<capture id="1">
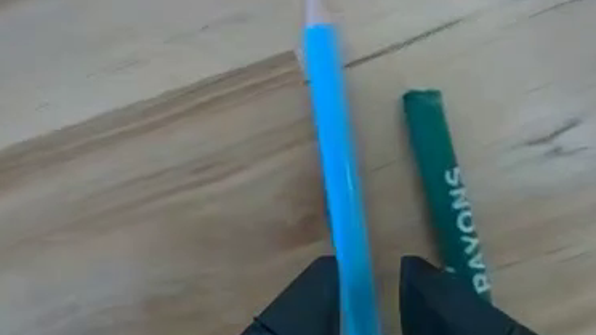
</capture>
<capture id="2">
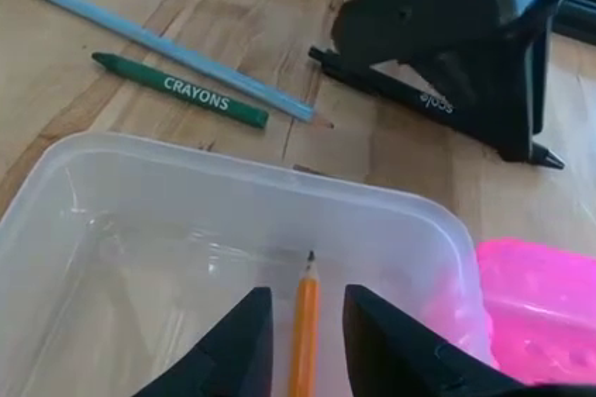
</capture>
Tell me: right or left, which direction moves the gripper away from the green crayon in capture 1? left
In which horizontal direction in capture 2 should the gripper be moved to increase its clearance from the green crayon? right
